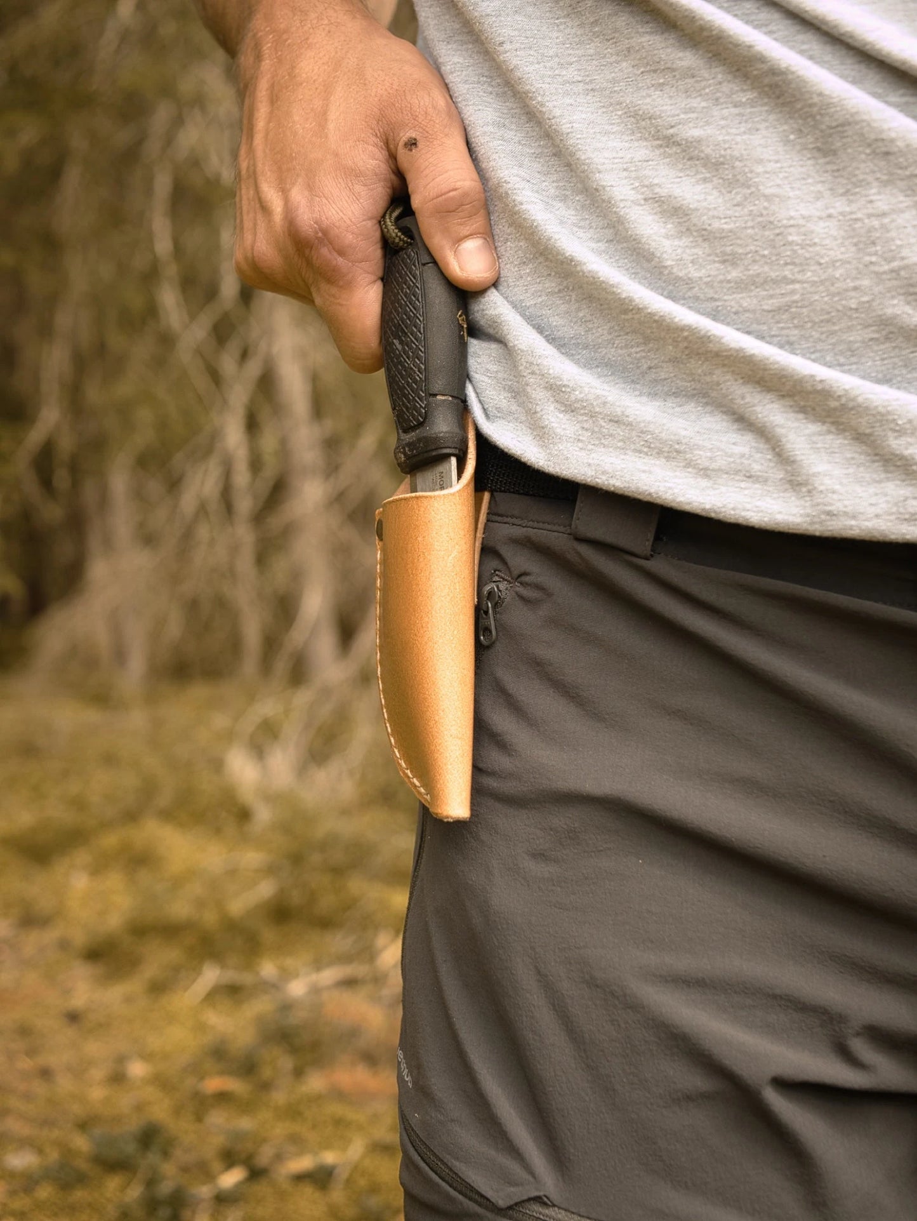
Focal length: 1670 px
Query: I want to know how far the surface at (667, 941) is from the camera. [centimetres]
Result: 65.1 cm
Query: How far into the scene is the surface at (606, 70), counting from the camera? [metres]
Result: 0.676 m
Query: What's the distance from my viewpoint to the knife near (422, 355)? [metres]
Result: 0.702 m
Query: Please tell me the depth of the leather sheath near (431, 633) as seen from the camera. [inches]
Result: 27.6 in
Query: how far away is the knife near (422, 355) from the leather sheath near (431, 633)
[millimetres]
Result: 117 mm
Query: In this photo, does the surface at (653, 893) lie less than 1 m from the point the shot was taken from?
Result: yes
